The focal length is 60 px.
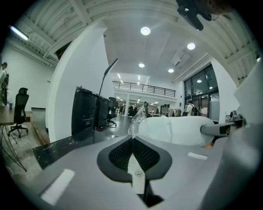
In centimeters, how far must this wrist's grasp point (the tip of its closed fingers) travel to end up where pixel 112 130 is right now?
201.3

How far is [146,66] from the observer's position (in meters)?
5.474

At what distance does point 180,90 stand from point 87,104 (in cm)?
718.8

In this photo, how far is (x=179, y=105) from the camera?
17.124ft

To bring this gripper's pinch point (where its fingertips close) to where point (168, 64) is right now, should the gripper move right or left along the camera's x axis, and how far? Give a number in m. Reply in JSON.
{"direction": "right", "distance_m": 3.396}

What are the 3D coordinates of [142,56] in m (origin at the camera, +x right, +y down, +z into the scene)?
(0.987, -4.282, 4.478)

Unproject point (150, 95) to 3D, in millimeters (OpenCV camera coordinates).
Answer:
(1954, -1023, 6096)

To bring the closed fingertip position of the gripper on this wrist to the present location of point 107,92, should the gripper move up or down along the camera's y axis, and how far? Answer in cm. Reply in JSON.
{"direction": "up", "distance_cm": 76.3}

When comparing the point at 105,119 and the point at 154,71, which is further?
the point at 154,71

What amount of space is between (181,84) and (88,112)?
289.85 inches

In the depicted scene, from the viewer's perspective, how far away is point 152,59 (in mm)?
4574

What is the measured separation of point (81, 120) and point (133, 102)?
6.346 metres

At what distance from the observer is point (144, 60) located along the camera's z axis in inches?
192.40

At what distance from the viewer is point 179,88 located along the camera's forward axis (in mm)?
5415

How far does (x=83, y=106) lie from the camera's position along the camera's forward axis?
940 millimetres

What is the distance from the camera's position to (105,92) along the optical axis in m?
2.914

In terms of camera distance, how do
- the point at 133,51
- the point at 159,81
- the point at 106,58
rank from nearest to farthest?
the point at 106,58
the point at 133,51
the point at 159,81

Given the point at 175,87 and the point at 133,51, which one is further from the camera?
the point at 175,87

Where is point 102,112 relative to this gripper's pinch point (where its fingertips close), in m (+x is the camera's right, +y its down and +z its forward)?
(-0.877, 0.164, 1.656)

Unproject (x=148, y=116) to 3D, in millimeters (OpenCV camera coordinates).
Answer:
(560, 365, 2014)

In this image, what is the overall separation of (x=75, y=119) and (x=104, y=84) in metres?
2.289

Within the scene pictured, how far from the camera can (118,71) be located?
691.8 centimetres

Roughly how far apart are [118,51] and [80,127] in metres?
6.221

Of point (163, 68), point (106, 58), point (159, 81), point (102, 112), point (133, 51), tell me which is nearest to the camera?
point (102, 112)

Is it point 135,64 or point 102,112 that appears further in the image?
point 135,64

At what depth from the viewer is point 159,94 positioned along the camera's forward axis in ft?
19.794

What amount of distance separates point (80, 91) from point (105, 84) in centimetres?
216.1
